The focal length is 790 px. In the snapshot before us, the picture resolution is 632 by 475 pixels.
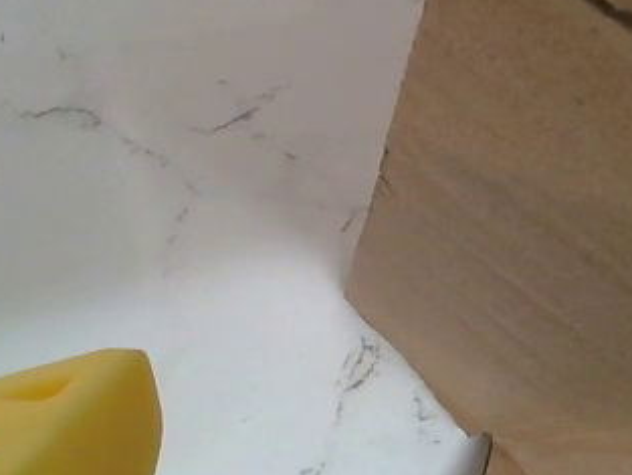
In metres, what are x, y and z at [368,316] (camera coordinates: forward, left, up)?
(0.203, -0.014, -0.020)

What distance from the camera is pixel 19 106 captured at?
0.668ft

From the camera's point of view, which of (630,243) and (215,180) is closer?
(630,243)

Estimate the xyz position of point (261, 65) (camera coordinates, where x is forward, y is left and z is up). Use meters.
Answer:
(0.211, 0.014, 0.046)

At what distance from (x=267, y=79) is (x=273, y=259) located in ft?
0.156

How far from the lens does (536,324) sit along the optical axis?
0.122m

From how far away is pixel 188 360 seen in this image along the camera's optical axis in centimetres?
20.3

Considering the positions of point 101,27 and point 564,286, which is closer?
point 564,286

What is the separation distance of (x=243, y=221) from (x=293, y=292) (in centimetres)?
2.2

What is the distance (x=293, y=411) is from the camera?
0.204 m

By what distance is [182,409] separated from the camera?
0.201m

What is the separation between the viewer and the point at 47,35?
8.11 inches

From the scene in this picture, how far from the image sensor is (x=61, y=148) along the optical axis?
0.204 meters

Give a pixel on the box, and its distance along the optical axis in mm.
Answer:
(626, 154), 75 mm

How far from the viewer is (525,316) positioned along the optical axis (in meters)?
0.123

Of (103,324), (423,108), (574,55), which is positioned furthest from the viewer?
(103,324)

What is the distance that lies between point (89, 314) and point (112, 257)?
1.4 cm

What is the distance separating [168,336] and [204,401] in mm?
18
